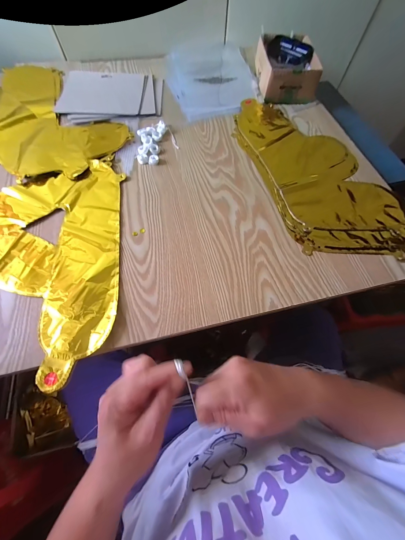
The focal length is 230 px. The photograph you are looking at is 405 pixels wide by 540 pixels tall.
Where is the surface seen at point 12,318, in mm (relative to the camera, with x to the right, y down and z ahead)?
(-277, 70, 331)

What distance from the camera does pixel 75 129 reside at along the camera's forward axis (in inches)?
20.52

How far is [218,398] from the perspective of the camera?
0.216 meters

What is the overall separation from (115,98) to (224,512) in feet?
2.587

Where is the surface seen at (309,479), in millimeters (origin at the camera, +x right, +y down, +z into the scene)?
(97, 190, 207)

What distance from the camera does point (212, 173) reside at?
472 millimetres

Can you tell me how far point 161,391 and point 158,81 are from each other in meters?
0.758

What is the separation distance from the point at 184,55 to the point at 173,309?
78.1cm

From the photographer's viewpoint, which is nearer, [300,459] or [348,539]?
[348,539]

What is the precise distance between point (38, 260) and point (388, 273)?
56.9 centimetres

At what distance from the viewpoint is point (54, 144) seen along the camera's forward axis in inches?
19.47

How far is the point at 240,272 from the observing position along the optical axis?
36.8cm

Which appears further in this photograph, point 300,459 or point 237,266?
point 237,266

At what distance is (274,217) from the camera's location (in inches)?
16.58

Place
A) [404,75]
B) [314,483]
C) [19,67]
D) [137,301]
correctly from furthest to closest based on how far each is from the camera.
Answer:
[404,75], [19,67], [137,301], [314,483]

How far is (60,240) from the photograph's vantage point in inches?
15.40

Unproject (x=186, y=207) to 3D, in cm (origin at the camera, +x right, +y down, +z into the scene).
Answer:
(-3.1, -11.8, 42.8)

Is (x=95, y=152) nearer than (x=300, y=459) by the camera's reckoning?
No

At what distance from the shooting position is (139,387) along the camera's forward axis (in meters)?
0.207

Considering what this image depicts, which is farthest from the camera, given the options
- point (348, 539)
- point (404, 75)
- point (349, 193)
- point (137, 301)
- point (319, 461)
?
point (404, 75)

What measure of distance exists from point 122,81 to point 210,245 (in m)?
0.556

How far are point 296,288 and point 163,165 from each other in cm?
36.1

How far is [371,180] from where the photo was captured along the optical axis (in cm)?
46.8
